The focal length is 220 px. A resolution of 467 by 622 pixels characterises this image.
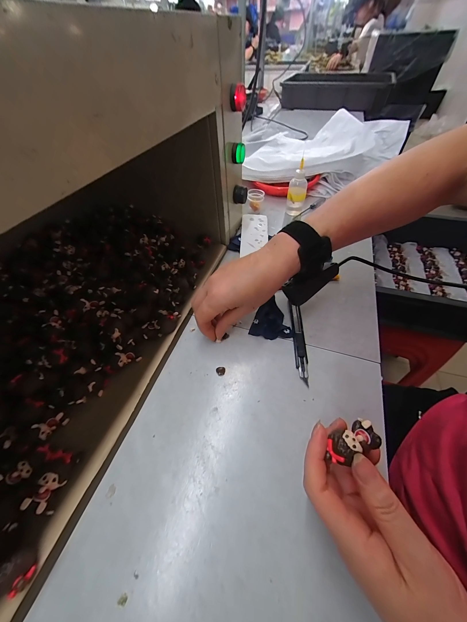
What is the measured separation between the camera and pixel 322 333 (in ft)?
1.04

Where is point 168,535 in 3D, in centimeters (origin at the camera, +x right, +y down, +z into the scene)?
(-5.7, 19.5, 19.4)

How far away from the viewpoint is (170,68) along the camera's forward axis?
0.20 metres

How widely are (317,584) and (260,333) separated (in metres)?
0.23

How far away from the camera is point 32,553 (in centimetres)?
17.0

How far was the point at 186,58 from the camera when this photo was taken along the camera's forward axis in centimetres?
21.4

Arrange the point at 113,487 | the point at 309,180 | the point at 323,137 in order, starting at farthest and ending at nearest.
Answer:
the point at 323,137, the point at 309,180, the point at 113,487

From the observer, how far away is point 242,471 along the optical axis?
220mm

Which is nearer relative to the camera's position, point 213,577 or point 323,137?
point 213,577

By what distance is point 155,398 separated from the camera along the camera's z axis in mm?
265

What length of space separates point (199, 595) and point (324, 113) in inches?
68.10

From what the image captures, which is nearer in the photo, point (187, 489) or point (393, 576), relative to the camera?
point (393, 576)

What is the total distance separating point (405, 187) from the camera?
22.0 centimetres

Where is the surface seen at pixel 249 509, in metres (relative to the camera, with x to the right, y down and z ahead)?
(0.015, 0.180, 0.202)

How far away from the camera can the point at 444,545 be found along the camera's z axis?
8.80 inches

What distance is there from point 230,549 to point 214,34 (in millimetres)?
501

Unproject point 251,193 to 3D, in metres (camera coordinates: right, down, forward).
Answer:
(0.041, -0.265, 0.502)

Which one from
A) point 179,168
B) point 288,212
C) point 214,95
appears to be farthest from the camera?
point 288,212

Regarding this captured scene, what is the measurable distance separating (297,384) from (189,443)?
139 mm

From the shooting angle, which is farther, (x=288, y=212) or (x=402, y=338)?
(x=402, y=338)

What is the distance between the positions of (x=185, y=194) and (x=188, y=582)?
445 millimetres

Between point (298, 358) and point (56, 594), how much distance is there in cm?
29.6

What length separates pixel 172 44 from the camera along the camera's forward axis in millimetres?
193
